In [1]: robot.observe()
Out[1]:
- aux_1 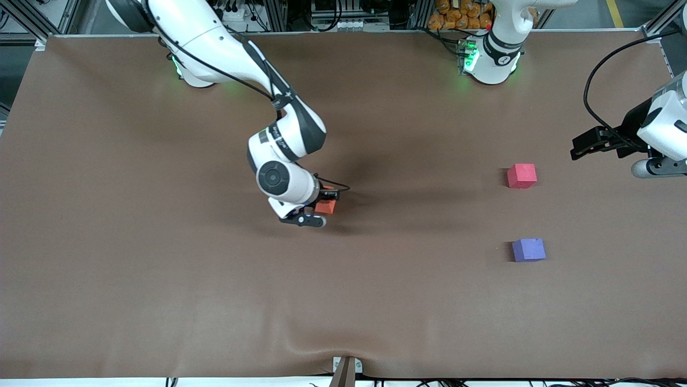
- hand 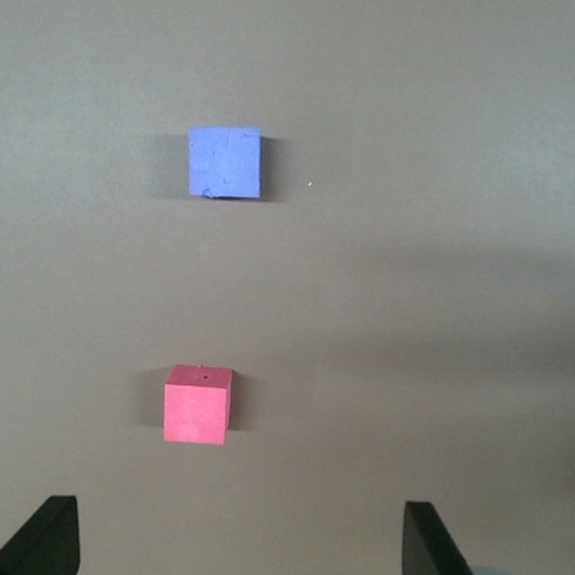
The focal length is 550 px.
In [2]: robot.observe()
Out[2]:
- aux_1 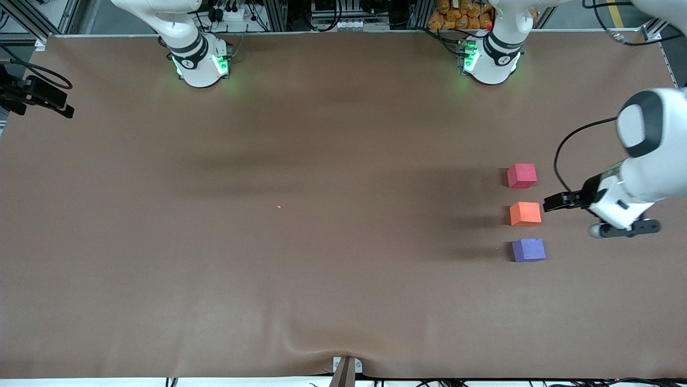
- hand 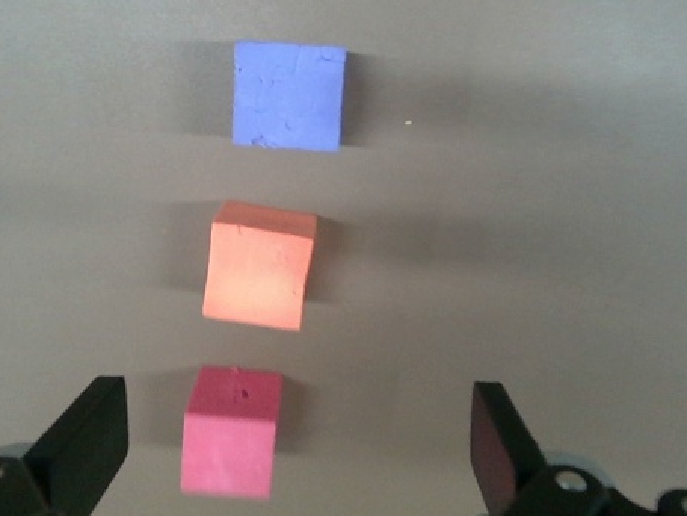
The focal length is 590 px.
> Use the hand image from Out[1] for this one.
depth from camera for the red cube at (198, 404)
Approximately 53.5 cm.
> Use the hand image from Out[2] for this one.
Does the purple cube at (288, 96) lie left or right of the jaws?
Left, no doubt.
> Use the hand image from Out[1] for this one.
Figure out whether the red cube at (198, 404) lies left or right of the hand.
Left for the red cube at (198, 404).
